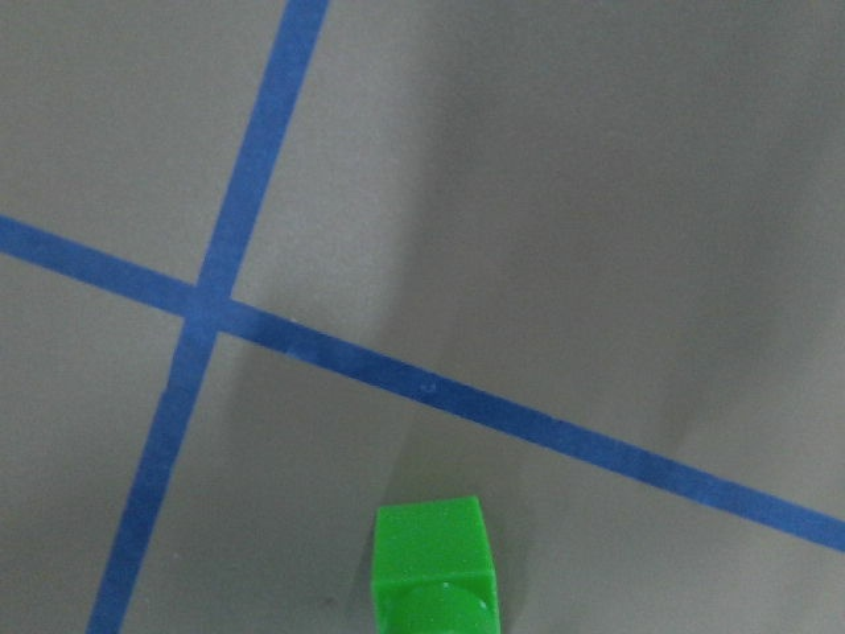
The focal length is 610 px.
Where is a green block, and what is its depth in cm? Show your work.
Position in the image: (432, 560)
Opposite edges: (372, 575), (493, 564)
Size in pixels = √((493 − 372)² + (575 − 564)²) = 121 px
Physical size ≈ 3.1 cm
Depth = focal length × physical size / size in pixels = 610 × 3.1 / 121 = 15.6 cm
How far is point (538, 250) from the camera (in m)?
0.171
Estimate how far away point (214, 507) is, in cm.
18.5
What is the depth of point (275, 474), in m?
0.183
